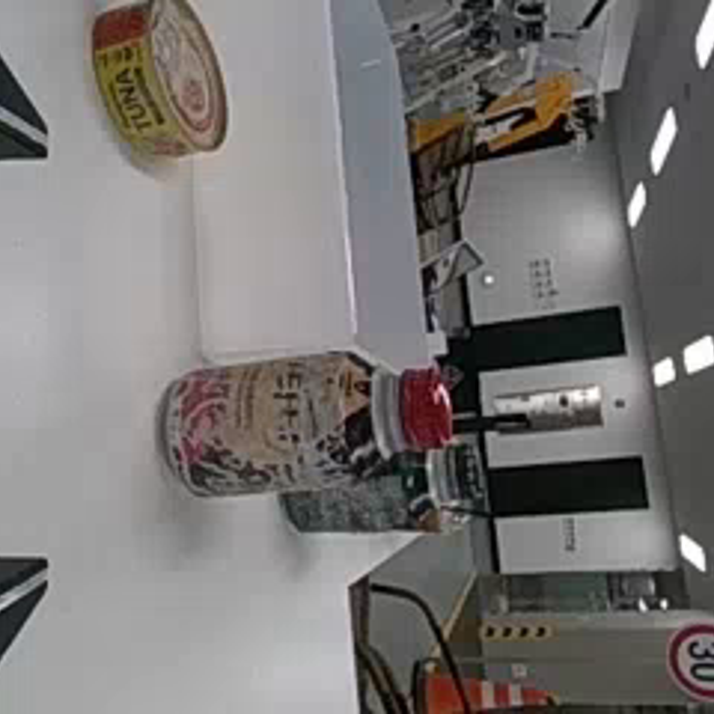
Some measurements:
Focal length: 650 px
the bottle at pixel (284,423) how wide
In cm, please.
Around 6.6 cm across.
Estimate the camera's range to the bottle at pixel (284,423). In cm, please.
Looks like 30.9 cm.
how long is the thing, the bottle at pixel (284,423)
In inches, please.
Around 5.6 in, longest side.
